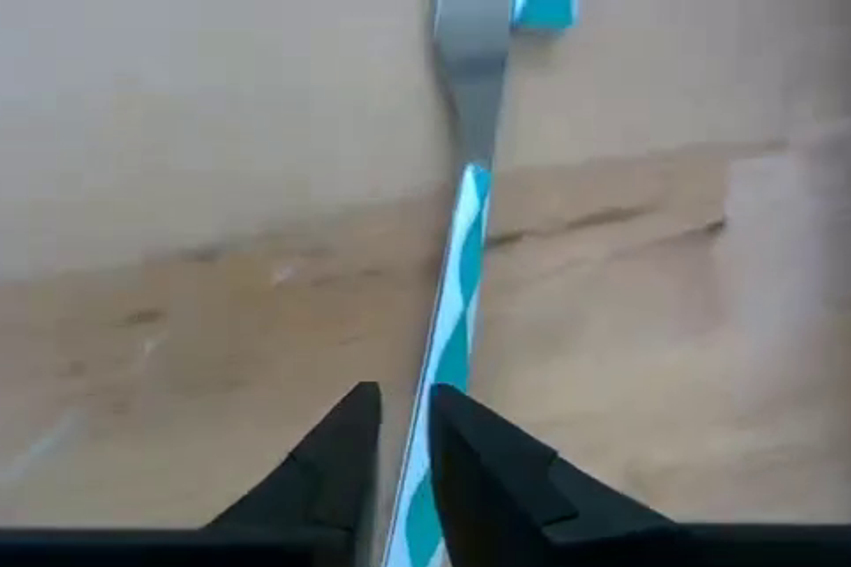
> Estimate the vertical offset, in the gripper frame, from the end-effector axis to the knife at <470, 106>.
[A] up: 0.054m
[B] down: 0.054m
[A]
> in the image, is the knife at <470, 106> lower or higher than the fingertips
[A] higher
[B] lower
[A]
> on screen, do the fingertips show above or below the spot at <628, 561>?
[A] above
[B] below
[A]
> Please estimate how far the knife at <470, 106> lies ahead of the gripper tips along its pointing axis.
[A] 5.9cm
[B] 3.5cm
[A]
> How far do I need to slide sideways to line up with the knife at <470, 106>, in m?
Right: 0.017m.
